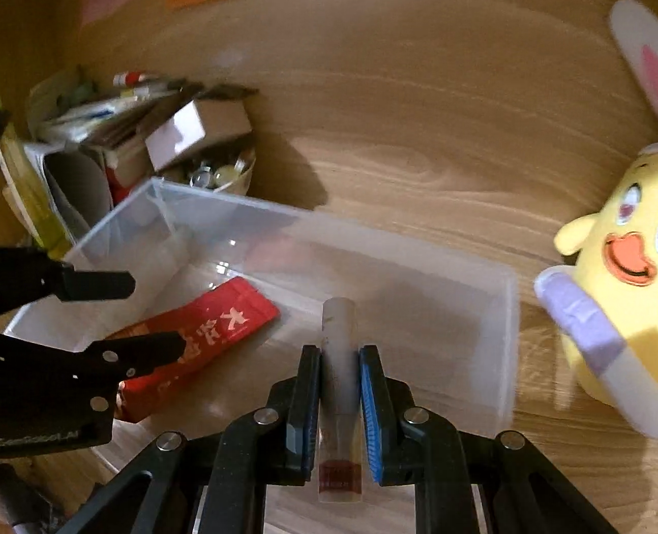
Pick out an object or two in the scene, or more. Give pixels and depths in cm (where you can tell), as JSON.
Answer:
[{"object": "red foil pouch", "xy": [219, 328], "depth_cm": 19.7}, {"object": "clear plastic bin", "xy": [504, 348]}, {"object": "slim translucent tube", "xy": [338, 343], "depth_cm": 12.2}]

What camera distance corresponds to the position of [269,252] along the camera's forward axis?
211mm

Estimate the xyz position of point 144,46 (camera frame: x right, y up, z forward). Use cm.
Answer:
(-20.6, 24.8, 24.0)

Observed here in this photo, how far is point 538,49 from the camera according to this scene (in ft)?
0.463

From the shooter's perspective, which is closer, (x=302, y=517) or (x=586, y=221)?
(x=302, y=517)

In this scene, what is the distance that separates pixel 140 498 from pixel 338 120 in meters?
0.271

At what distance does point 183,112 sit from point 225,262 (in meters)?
0.130

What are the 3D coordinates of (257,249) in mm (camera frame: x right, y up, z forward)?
(-50, 12, 213)

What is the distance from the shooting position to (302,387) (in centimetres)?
9.0

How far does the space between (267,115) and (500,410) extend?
28.4cm

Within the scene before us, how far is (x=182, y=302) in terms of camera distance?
226 mm

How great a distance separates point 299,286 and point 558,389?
0.204m

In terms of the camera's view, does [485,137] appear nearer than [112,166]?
Yes

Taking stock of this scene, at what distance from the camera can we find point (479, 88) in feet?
0.601

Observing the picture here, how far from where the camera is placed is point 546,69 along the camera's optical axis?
0.149 meters

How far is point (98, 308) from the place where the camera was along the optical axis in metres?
0.182

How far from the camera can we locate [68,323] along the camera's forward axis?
0.512 ft

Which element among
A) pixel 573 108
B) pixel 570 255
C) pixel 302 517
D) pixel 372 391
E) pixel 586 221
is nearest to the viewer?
pixel 372 391
